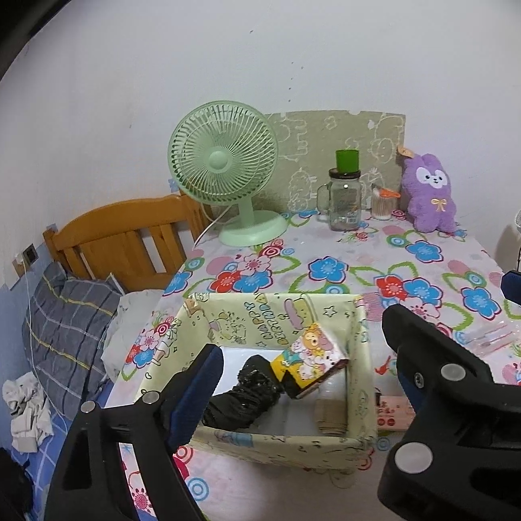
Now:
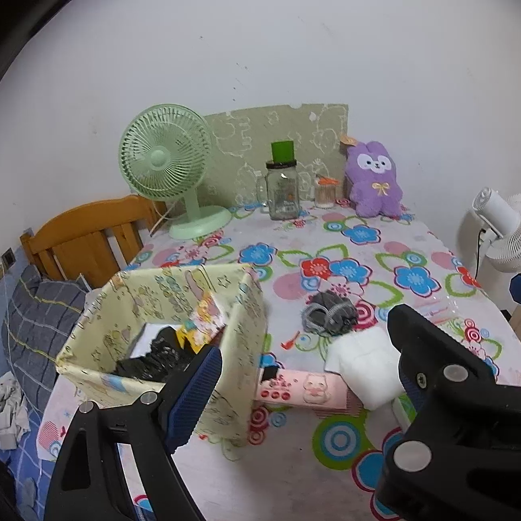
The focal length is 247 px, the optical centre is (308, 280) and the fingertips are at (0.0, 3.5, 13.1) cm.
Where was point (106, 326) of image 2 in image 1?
[183, 357]
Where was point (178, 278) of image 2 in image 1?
[274, 305]
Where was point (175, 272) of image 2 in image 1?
[271, 300]
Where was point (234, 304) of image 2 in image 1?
[358, 341]
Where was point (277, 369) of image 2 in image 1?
[379, 397]
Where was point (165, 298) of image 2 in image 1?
[254, 325]
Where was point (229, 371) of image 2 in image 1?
[359, 409]
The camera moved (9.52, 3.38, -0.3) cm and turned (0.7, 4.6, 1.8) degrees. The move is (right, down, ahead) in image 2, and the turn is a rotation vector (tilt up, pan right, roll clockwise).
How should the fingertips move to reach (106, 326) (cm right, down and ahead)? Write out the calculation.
Same point in image 1: (183, 357)
Lens distortion: too large to triangulate
Depth by eye ≈ 21.9 cm
Right of the camera ≈ -24.4 cm
Down from the camera ≈ 5.5 cm
Offset = (right, down, depth) − fingertips = (-24.4, 5.5, 21.9) − (0.0, 3.5, 13.1) = (-24.4, 2.0, 8.8) cm
Between the fingers? no
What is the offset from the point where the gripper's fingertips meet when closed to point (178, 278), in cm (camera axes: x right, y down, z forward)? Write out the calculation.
Same point in image 1: (274, 305)
Lens distortion: too large to triangulate
Depth by eye ≈ 25.8 cm
Right of the camera ≈ -15.1 cm
Down from the camera ≈ -0.2 cm
Offset = (right, down, depth) − fingertips = (-15.1, -0.2, 25.8) − (0.0, 3.5, 13.1) = (-15.1, -3.7, 12.7) cm
Between the fingers? no
